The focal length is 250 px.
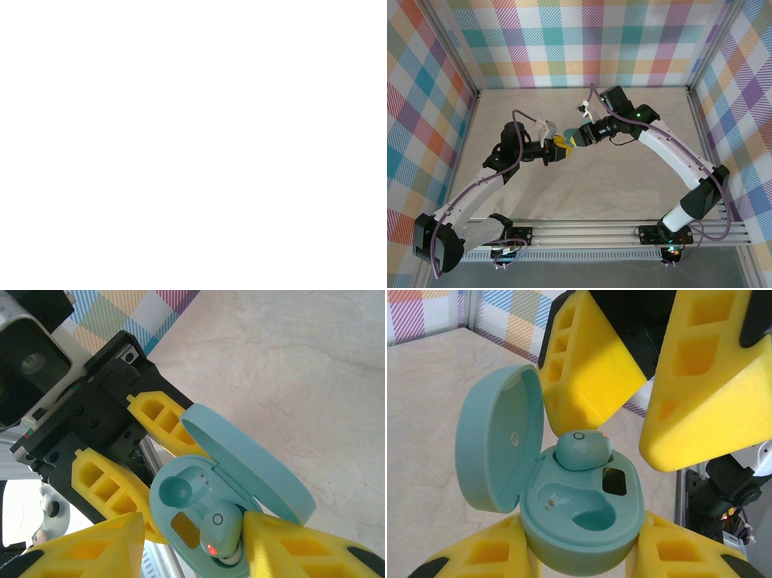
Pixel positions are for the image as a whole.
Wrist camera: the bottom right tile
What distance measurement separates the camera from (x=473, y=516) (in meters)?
0.349

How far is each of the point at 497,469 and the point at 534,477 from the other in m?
0.017

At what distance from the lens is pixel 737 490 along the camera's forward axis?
401 millimetres

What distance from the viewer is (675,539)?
0.068 metres

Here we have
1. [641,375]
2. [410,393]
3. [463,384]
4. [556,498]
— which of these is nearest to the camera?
[556,498]

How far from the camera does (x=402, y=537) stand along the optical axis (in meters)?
0.303

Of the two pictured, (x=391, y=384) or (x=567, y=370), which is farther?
(x=391, y=384)

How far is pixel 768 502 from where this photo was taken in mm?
600

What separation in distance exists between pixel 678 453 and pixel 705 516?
48.8 cm

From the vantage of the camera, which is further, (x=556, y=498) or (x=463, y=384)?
(x=463, y=384)

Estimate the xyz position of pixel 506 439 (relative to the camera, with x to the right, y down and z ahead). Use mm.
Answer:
(-22, 2, 78)

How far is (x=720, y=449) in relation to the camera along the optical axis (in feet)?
0.226

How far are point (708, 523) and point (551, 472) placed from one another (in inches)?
18.89

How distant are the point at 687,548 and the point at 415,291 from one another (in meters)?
0.770

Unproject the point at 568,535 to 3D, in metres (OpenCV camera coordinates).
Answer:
(-0.003, 0.026, 0.065)

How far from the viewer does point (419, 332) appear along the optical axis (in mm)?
659

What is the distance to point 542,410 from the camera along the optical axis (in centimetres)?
10.7
